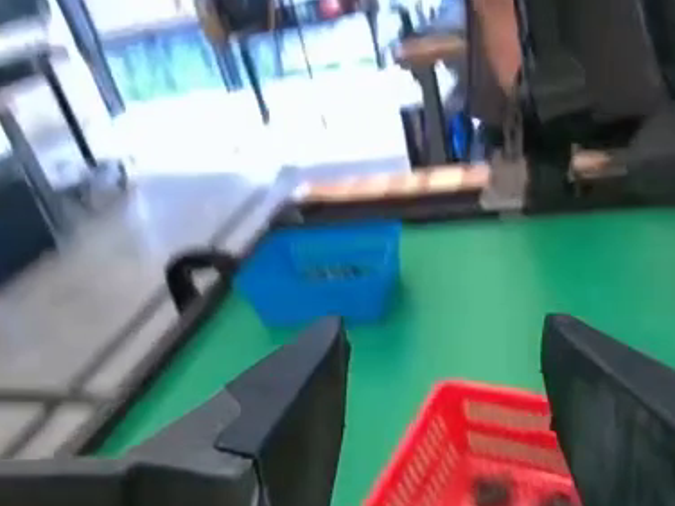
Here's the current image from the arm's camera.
From this vantage point, how far off is the red tray @ (483,479) (m)? Roughly is fine.
Somewhere near 0.37 metres.
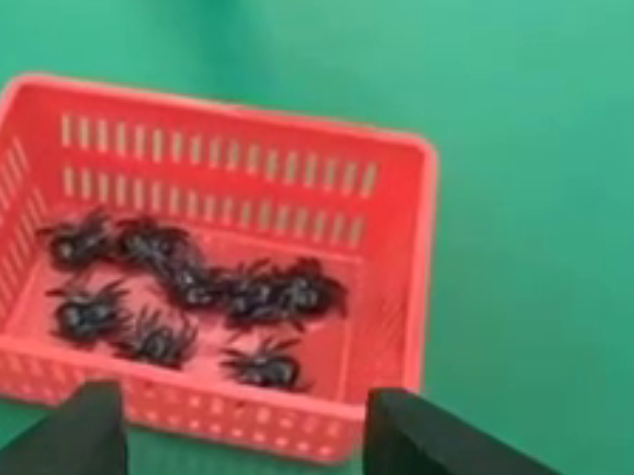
From this vantage point, how far off is the point at (525,83) (m)? Roughly is fine.
Somewhere near 0.45 metres.
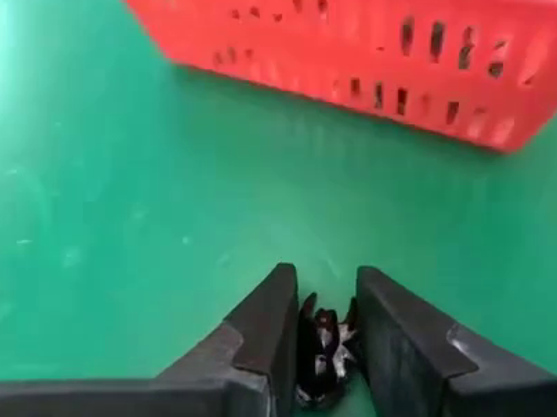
From this vantage point, how far off is the small black plastic spider @ (322,352) (m)? Roughly is fine.
Somewhere near 0.10 metres.
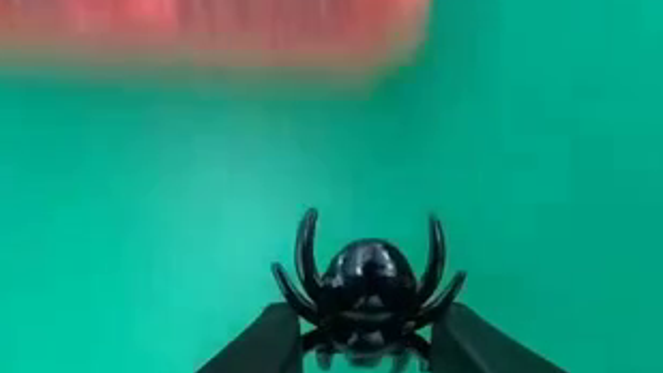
From this vantage point, how far off is the point at (112,174) (m)? Roughly is fine.
Somewhere near 0.17 metres.
